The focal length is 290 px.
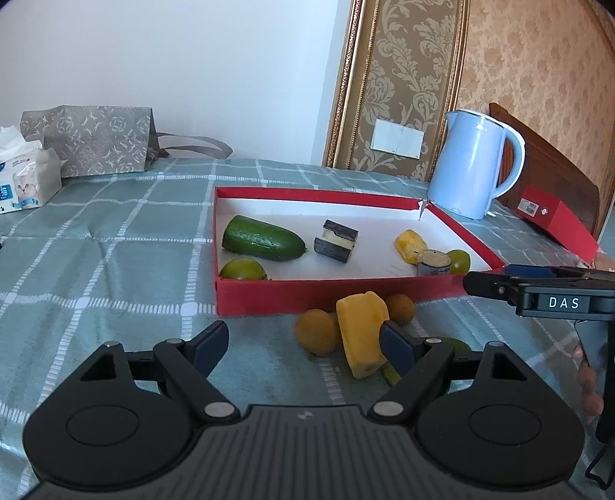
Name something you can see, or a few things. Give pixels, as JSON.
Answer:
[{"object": "tissue pack", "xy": [27, 181]}]

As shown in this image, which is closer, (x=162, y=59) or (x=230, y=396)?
(x=230, y=396)

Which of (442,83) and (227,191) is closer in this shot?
(227,191)

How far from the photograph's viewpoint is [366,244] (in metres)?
0.330

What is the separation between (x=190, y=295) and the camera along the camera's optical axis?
0.686 feet

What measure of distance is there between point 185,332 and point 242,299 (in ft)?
0.151

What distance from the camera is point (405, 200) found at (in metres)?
0.415

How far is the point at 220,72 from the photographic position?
2.048 ft

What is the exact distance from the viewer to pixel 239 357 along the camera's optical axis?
170 millimetres

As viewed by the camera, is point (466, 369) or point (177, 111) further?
point (177, 111)

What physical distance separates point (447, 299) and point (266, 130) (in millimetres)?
669

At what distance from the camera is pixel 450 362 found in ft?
0.273

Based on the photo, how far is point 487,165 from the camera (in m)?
0.509

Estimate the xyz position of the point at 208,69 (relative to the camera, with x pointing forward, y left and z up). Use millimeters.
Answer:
(612, 251, 491)

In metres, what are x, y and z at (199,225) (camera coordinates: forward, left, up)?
(0.312, 0.119, 0.035)

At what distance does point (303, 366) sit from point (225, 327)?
0.218 ft

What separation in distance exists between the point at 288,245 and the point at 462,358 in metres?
0.187

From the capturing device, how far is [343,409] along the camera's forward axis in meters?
0.060
